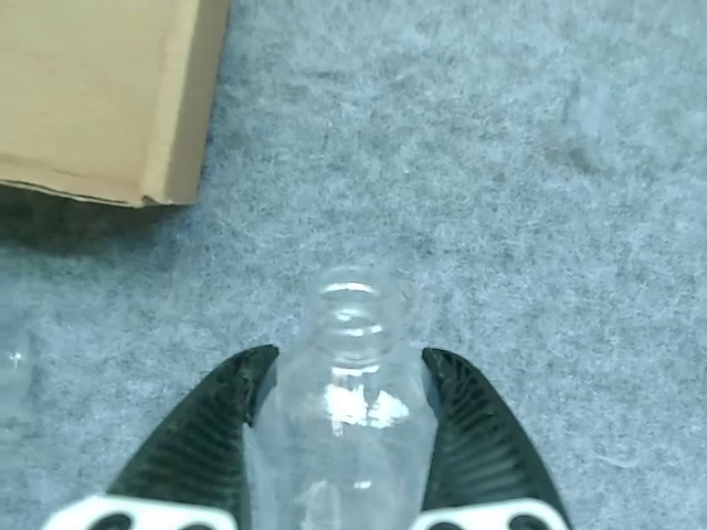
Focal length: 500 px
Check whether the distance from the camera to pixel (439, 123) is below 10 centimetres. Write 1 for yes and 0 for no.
0
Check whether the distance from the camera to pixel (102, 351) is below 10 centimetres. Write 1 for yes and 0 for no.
0
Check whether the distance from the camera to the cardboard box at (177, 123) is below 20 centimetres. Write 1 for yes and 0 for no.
1
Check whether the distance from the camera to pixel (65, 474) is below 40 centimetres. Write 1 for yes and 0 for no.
1
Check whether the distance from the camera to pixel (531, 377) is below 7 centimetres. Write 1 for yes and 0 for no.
0
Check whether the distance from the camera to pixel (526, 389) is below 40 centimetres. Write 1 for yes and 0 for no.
1
